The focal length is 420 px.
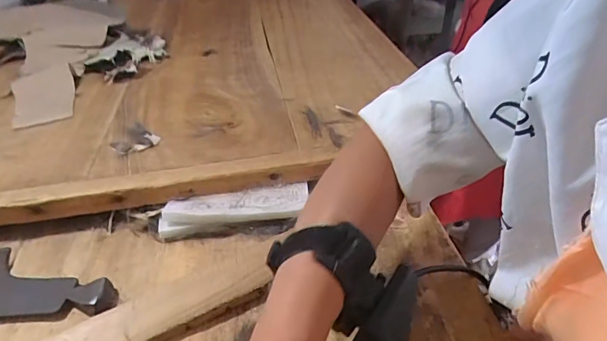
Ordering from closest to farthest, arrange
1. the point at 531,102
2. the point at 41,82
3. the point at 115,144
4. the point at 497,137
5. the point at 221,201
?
the point at 531,102 < the point at 497,137 < the point at 221,201 < the point at 115,144 < the point at 41,82

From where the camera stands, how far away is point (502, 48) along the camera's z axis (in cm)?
25.2

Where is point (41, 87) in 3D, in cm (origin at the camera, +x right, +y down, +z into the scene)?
(-37.7, -11.9, 61.0)

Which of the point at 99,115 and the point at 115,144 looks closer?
the point at 115,144

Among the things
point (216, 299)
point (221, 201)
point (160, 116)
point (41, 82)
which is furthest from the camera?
point (41, 82)

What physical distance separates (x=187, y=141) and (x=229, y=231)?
134 millimetres

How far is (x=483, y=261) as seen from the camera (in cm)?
142.1

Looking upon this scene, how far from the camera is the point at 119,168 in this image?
0.46 metres

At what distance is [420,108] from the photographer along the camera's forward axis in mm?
281

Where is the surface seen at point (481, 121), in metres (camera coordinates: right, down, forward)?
(0.109, -0.030, 0.258)

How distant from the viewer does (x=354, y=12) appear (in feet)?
2.51

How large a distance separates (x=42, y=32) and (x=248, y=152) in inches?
20.88

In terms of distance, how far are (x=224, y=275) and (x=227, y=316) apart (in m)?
0.03

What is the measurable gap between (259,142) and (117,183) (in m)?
0.15

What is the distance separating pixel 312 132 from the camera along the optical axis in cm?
48.7

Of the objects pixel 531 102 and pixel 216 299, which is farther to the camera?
pixel 216 299

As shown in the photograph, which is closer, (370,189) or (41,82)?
(370,189)

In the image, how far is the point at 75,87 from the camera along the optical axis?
62.5cm

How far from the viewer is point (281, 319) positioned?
228 millimetres

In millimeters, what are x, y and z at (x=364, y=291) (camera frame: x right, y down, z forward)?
(38, 75, 264)

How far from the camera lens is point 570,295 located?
241mm

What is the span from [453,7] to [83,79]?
190.9cm

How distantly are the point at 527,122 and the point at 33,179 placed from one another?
46.5 cm
